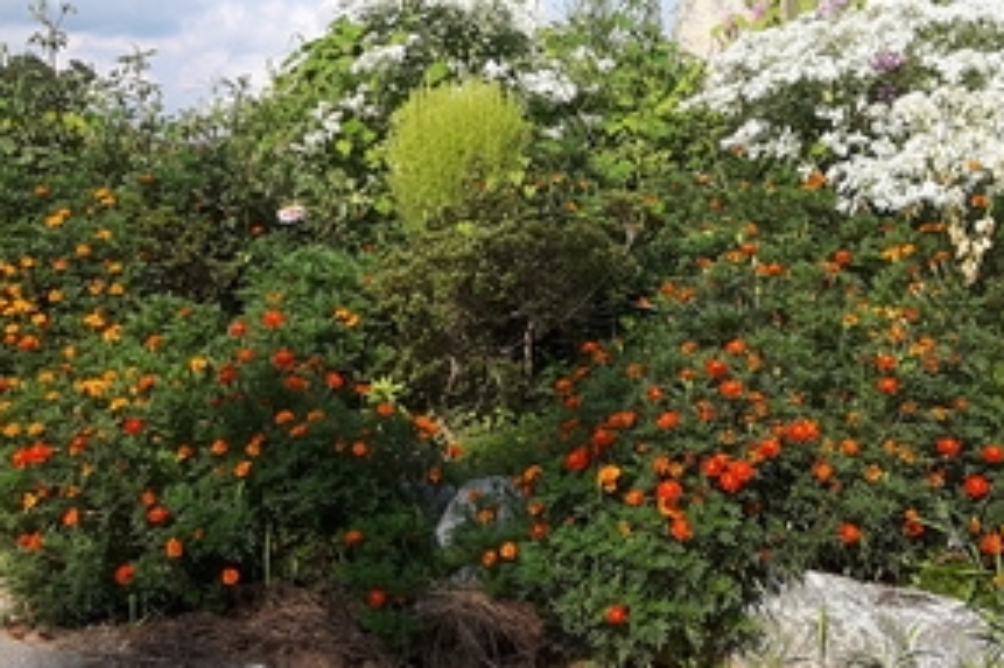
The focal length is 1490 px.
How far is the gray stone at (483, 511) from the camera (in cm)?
450.4
